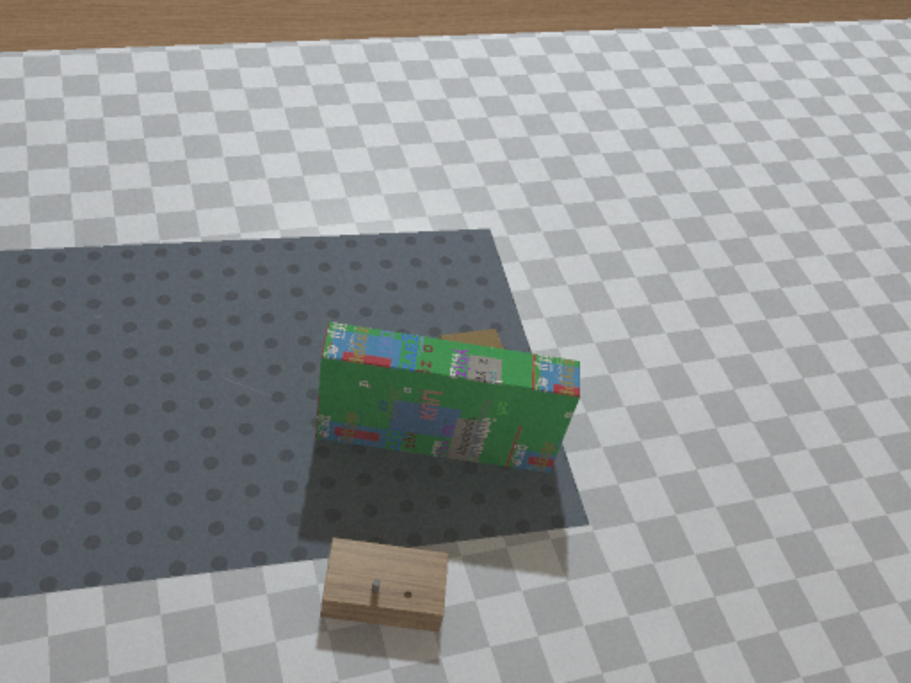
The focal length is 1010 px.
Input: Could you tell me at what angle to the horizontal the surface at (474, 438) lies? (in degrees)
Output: 90°
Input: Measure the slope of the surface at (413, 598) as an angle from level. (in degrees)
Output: 4°
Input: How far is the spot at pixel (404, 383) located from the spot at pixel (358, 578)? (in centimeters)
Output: 11.1 cm
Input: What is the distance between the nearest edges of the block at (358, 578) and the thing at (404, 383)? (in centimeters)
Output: 7.6 cm
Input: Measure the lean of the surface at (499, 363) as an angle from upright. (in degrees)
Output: 90°
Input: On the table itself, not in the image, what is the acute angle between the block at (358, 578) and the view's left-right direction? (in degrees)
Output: 4°
